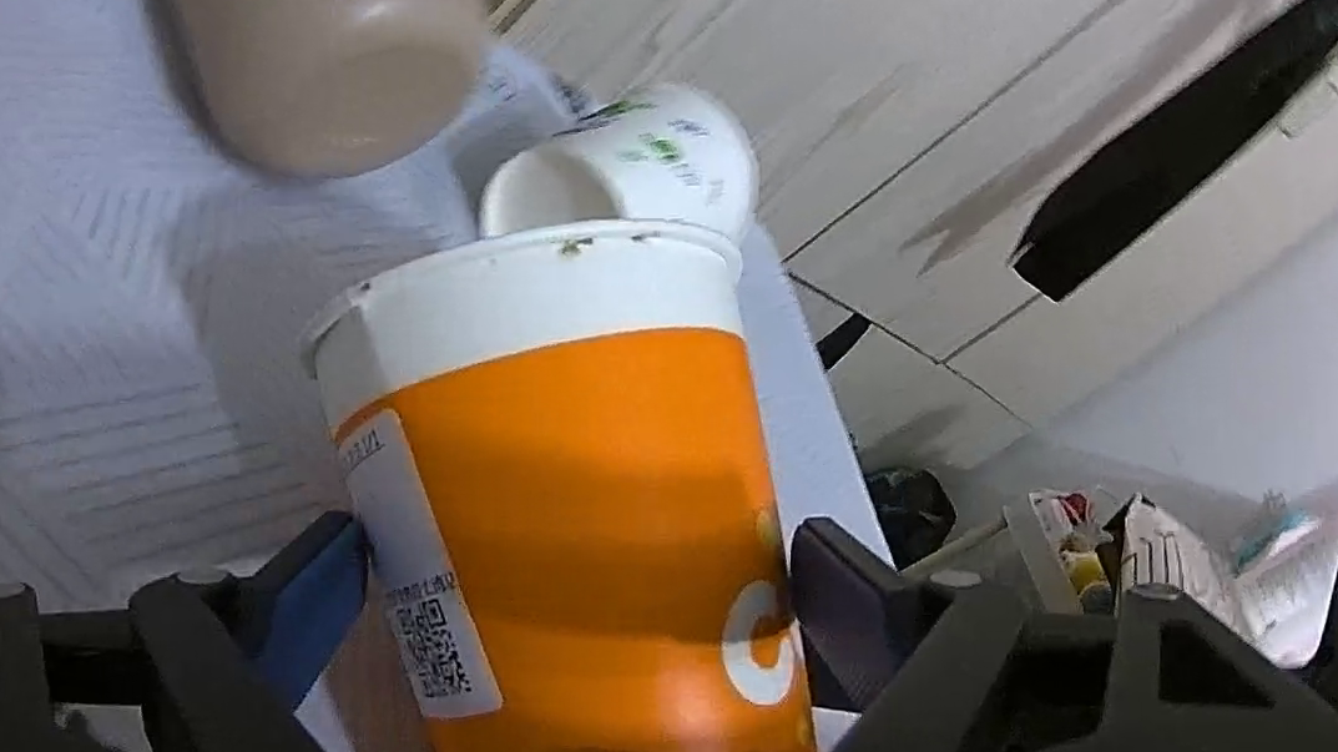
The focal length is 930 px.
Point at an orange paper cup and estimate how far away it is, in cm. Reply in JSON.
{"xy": [541, 408], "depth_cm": 12.5}
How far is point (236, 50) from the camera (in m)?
0.200
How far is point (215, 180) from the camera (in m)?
0.216
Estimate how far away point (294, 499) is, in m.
0.182
